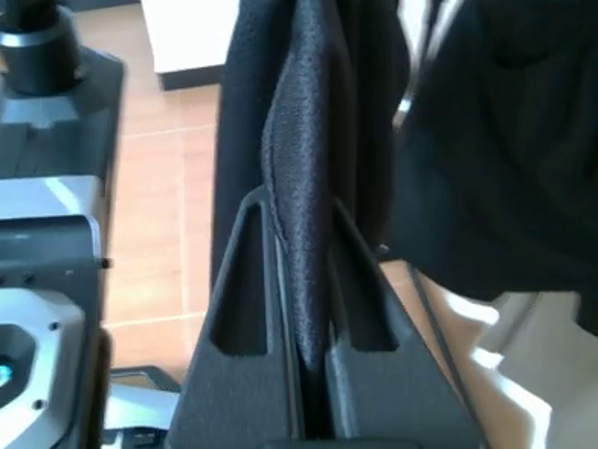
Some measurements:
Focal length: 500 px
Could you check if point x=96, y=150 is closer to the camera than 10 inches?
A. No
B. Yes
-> A
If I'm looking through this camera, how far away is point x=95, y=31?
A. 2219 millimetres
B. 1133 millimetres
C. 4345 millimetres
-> A
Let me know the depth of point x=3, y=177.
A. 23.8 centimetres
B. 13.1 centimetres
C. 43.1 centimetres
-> C
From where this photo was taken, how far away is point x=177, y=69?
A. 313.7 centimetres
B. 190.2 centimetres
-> B
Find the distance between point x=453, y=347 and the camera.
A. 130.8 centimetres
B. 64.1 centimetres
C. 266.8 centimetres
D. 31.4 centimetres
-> A
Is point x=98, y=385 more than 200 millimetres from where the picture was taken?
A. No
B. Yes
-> B
